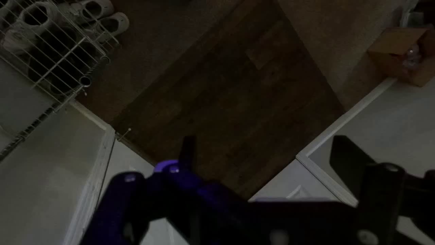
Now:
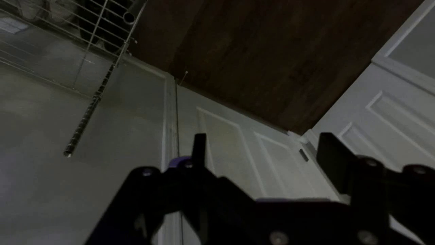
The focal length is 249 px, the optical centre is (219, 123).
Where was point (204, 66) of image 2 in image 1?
[148, 128]
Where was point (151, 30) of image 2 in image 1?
[105, 83]
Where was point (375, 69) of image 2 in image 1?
[298, 164]
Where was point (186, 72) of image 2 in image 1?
[129, 129]
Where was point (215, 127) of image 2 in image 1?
hidden
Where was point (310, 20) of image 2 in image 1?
[250, 112]
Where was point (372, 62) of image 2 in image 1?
[296, 158]
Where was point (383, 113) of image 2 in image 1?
hidden
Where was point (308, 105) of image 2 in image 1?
[239, 185]
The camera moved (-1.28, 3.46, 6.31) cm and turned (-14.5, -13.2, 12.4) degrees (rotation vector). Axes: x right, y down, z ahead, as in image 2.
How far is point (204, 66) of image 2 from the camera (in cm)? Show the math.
Same point in image 1: (148, 128)
Lens distortion: small
Corrected for the turn = (148, 128) rotated by (14.5, 13.2, -12.4) degrees = (202, 74)
Parallax in y = 74 - 66 = 8 px, too small to triangulate
Estimated depth ≈ 156.3 cm
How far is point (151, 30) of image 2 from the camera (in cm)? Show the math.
Same point in image 1: (105, 83)
Lens distortion: small
Corrected for the turn = (105, 83) rotated by (14.5, 13.2, -12.4) degrees = (152, 40)
Parallax in y = 40 - 30 = 10 px
Pixels from centre = 40 - 123 = -83 px
Depth = (focal length · move down - pixels from centre · move ahead) / parallax = (249 · 3.46 - (-83) · 6.31) / 10 = (861.54 - (-523.73)) / 10 = 1385.27 / 10 = 138.5 cm
